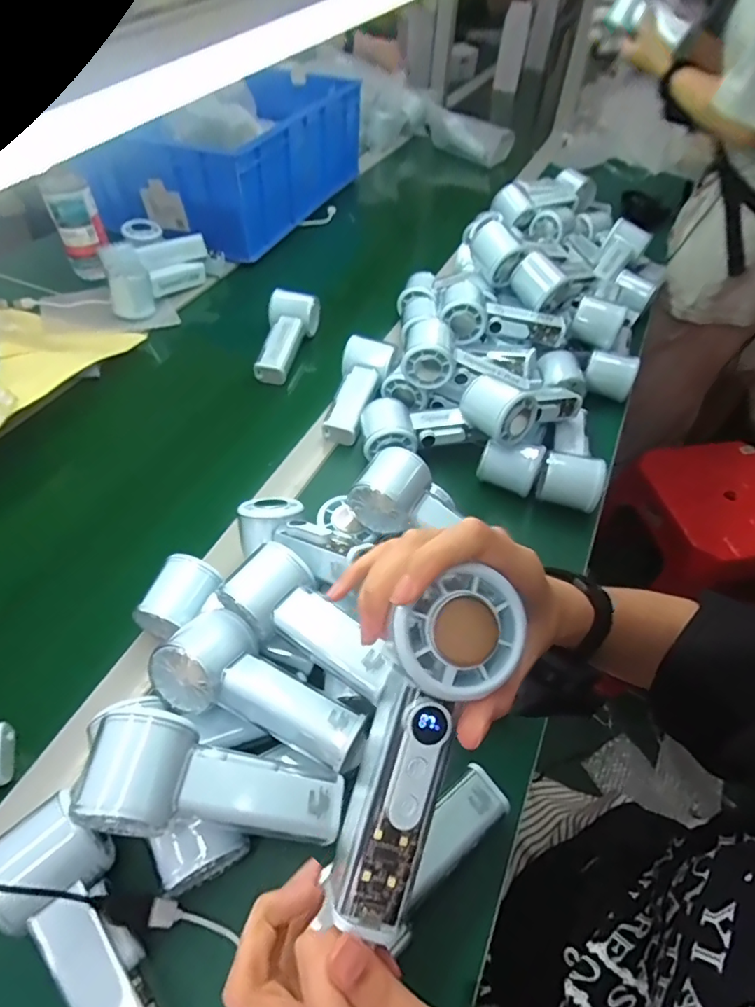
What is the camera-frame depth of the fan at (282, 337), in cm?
71.6
